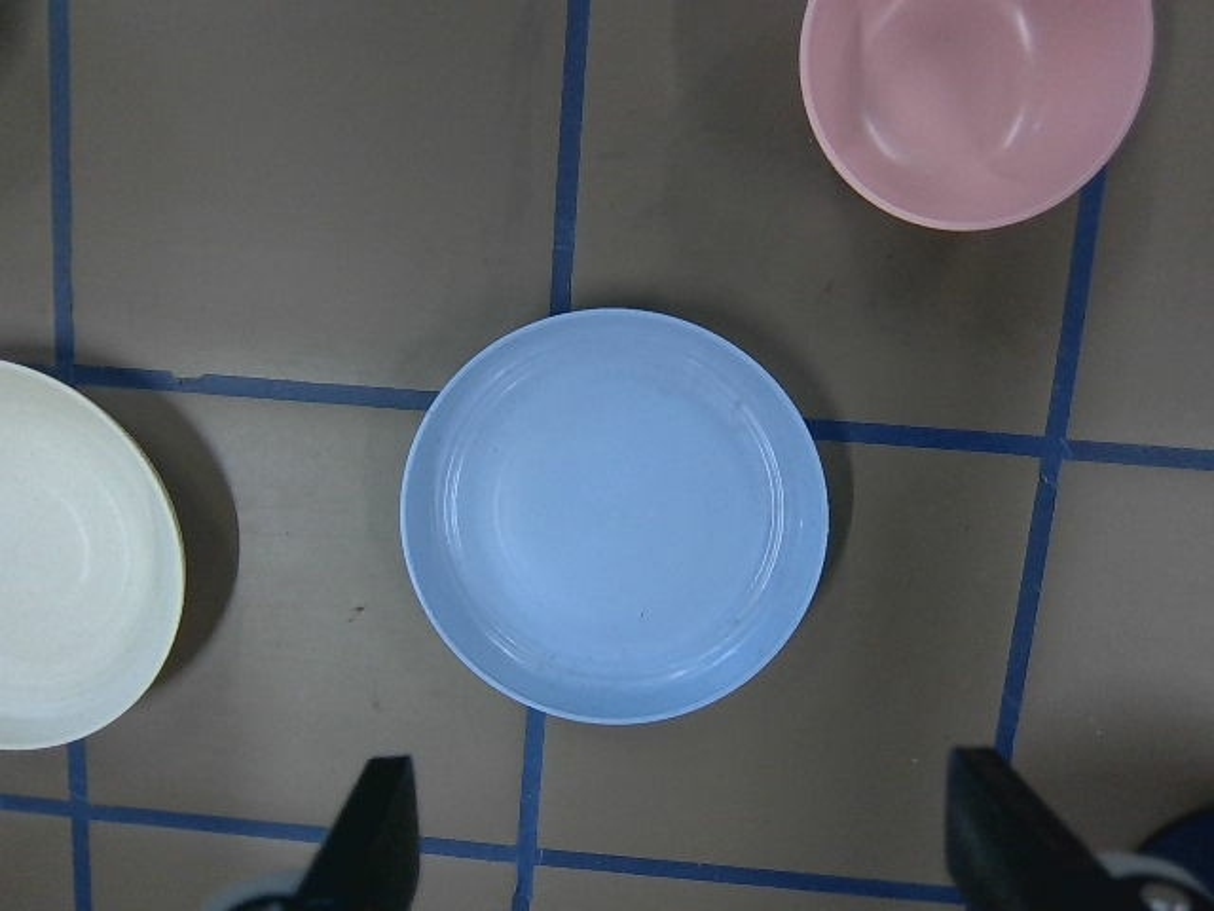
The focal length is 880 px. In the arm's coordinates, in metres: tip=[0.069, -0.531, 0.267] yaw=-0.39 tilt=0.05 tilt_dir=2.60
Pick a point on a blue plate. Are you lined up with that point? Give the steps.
Blue plate: pixel (613, 498)
Going straight down, the gripper lands at: (664, 514)
Gap right in the picture: about -0.024 m
Gap up in the picture: about 0.008 m
Picture right, in the arm's axes = (cos(yaw), sin(yaw)) = (cos(-0.39), sin(-0.39)) = (0.925, -0.380)
Picture up, in the arm's axes = (-sin(yaw), cos(yaw)) = (0.380, 0.925)
Move = gap right * picture right + gap up * picture up = -0.024 * (0.925, -0.380) + 0.008 * (0.380, 0.925) = (-0.019, 0.017) m
New position = tip + move = (0.069, -0.531) + (-0.019, 0.017) = (0.050, -0.514) m
Distance to move = sqrt((-0.019)^2 + 0.017^2) = 0.025 m
Lined up (within 0.02 m)? 0.025 >= 0.02, so no
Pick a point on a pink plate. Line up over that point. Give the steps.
Pink plate: pixel (962, 112)
Going straight down, the gripper lands at: (664, 514)
Gap right in the picture: about 0.136 m
Gap up in the picture: about 0.181 m
Picture right, in the arm's axes = (cos(yaw), sin(yaw)) = (cos(-0.39), sin(-0.39)) = (0.925, -0.380)
Picture up, in the arm's axes = (-sin(yaw), cos(yaw)) = (0.380, 0.925)
Move = gap right * picture right + gap up * picture up = 0.136 * (0.925, -0.380) + 0.181 * (0.380, 0.925) = (0.195, 0.116) m
New position = tip + move = (0.069, -0.531) + (0.195, 0.116) = (0.264, -0.415) m
Distance to move = sqrt(0.195^2 + 0.116^2) = 0.227 m
Lined up already (within 0.02 m)? 0.227 >= 0.02, so no
